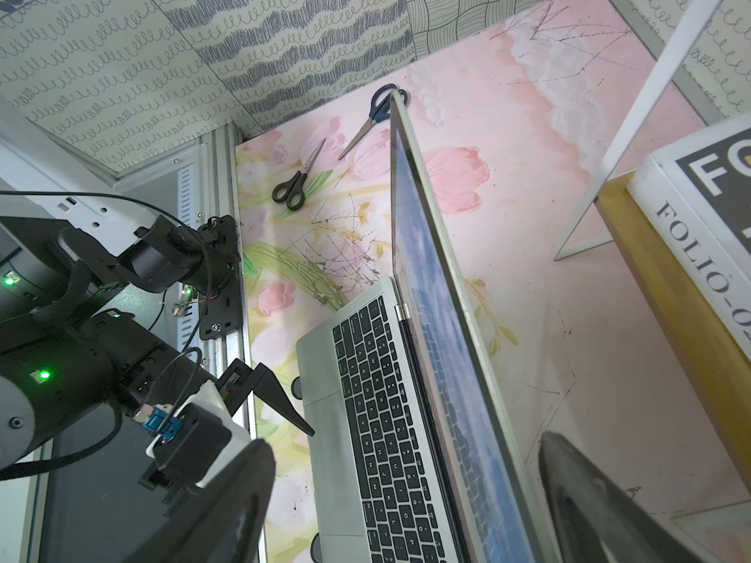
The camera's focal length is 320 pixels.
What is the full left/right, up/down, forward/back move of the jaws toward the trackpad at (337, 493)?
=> 2.8 inches left, 10.0 inches down and 5.5 inches forward.
